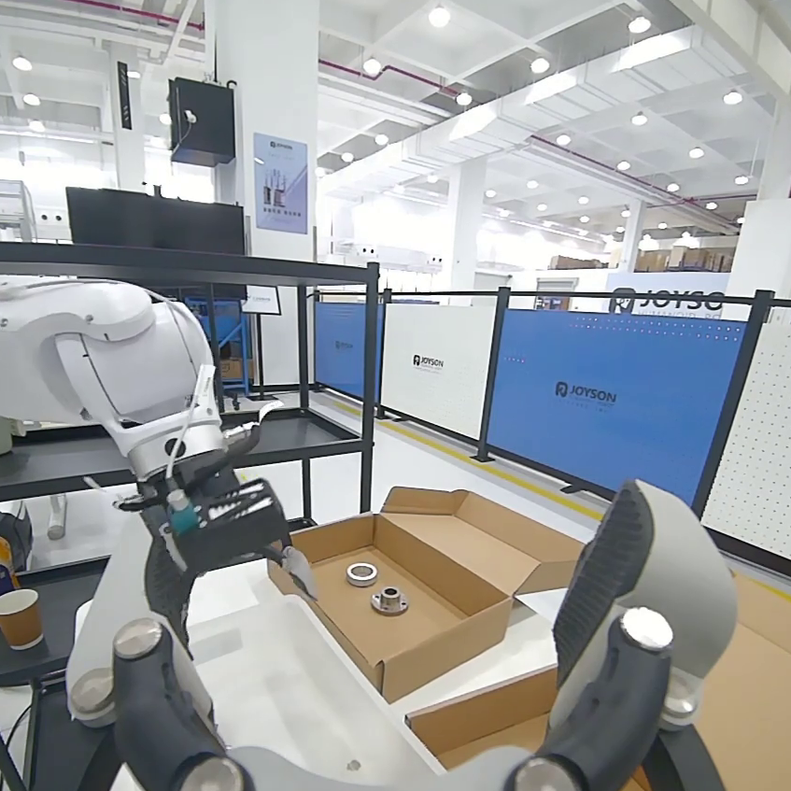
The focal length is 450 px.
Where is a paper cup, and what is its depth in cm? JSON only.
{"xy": [16, 612], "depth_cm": 72.4}
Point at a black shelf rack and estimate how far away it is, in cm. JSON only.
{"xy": [58, 458], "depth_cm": 80.8}
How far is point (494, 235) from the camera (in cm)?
572.8
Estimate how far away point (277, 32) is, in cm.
160.7
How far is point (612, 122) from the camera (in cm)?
417.7
